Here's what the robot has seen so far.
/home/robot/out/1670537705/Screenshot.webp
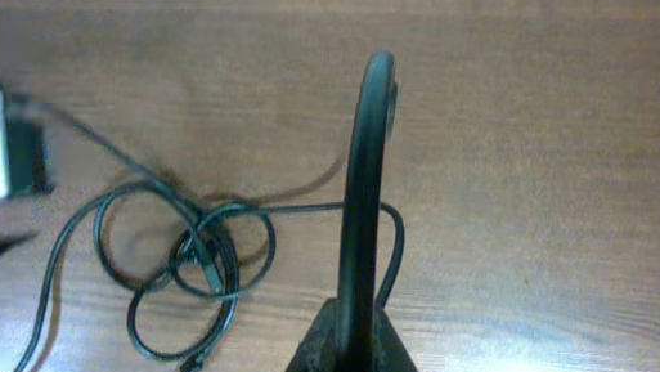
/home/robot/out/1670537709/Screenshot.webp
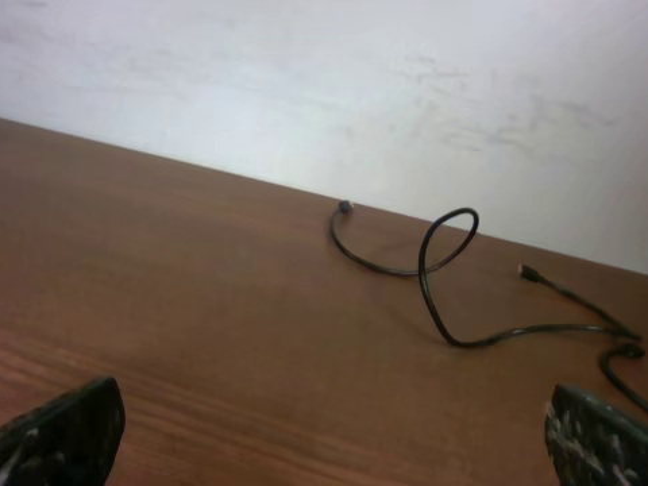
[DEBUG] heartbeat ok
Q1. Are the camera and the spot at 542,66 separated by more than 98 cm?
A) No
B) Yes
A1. A

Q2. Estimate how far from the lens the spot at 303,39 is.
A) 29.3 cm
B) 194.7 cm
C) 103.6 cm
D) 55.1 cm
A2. D

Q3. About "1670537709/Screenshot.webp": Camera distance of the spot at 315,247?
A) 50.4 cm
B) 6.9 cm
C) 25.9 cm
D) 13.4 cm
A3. A

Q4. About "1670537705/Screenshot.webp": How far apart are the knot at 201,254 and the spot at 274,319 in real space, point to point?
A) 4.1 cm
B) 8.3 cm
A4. B

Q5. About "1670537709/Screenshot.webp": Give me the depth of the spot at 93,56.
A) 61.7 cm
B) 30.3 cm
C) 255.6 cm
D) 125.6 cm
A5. A

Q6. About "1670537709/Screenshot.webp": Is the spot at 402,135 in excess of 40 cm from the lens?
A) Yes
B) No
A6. A

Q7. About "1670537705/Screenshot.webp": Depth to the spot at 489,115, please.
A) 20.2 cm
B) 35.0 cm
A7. B

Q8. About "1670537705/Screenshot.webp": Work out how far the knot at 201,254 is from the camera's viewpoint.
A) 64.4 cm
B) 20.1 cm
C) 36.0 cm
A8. C

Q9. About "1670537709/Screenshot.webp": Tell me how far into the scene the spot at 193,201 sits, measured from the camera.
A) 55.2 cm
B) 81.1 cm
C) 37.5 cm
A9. A

